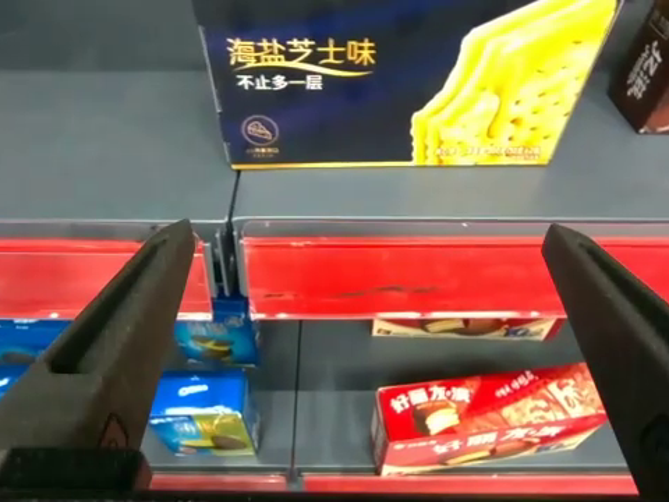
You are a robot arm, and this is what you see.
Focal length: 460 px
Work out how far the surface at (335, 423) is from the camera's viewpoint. 0.557 meters
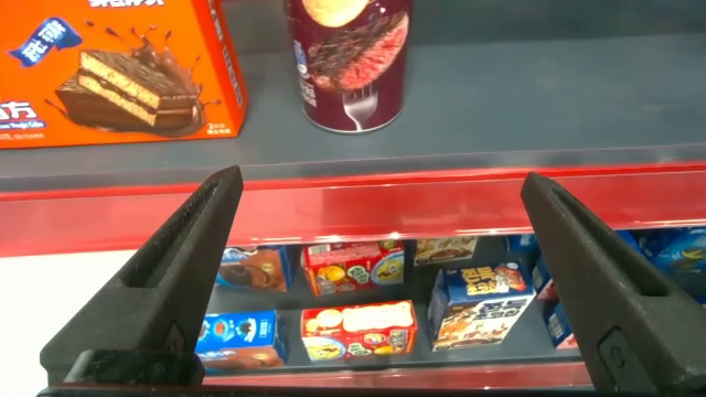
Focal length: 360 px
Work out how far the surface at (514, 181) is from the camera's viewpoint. 0.202 meters
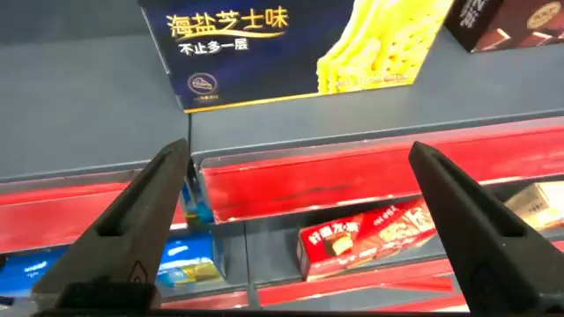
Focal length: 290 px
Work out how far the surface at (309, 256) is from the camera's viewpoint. 0.446 meters
